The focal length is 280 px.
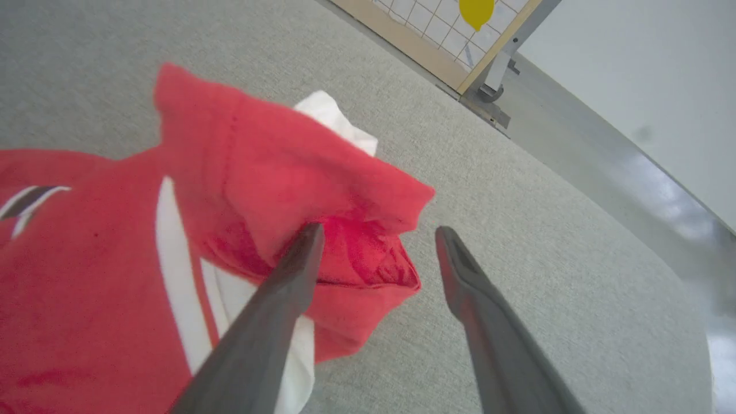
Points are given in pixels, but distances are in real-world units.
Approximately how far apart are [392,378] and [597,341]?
0.189 metres

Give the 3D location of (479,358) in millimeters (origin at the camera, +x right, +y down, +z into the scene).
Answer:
(27, 37, 69)

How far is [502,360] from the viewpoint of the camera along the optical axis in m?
0.062

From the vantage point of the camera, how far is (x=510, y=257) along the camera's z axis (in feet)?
0.748

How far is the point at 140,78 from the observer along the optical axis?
0.174 meters

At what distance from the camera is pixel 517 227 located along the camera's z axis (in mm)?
244

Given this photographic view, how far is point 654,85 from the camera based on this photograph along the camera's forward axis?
0.681 metres

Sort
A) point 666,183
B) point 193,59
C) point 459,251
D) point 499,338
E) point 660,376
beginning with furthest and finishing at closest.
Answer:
point 666,183
point 660,376
point 193,59
point 459,251
point 499,338

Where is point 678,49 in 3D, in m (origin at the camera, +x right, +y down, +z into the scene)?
(0.701, -0.355, 0.605)

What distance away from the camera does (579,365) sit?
0.214 metres

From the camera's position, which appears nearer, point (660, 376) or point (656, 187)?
point (660, 376)

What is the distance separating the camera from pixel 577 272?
25.1cm

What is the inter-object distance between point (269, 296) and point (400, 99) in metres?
0.218

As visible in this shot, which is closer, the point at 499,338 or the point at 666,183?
the point at 499,338

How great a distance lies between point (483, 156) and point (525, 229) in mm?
75

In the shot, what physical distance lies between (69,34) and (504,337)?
28.3 cm

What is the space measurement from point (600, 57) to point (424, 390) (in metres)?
0.899

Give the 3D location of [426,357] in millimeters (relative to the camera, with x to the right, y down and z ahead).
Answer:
(35, 93, 173)

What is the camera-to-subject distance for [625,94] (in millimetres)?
731

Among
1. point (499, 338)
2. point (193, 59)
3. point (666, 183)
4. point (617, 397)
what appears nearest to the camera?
point (499, 338)

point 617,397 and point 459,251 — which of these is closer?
point 459,251

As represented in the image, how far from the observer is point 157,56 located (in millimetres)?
184

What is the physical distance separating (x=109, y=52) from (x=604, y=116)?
3.478 feet
